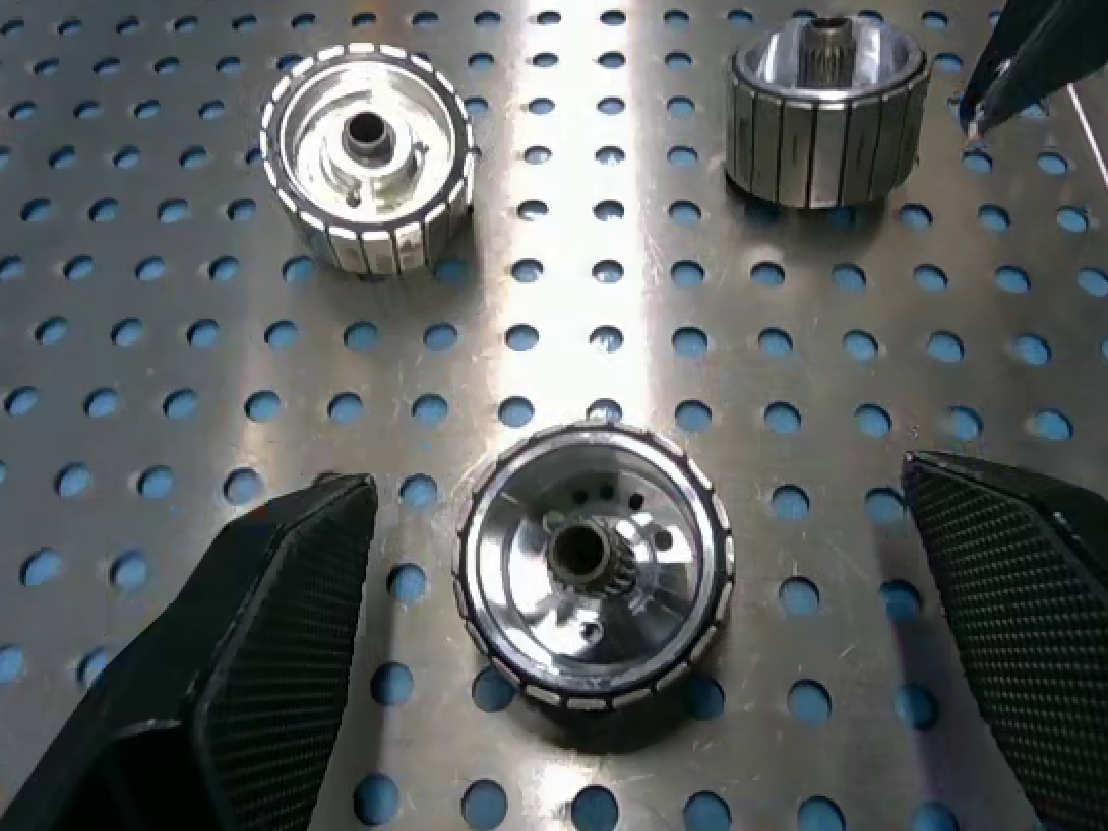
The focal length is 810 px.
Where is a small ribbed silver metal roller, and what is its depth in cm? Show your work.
Location: (830, 90)
Edges: (728, 113), (921, 113)
Size in the image = 921 - 728 = 193 px
Physical size ≈ 3.4 cm
Distance = focal length × physical size / size in the image = 810 × 3.4 / 193 = 14.3 cm
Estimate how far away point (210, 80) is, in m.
0.190
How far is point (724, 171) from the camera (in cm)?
16.6
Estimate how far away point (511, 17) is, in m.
0.195
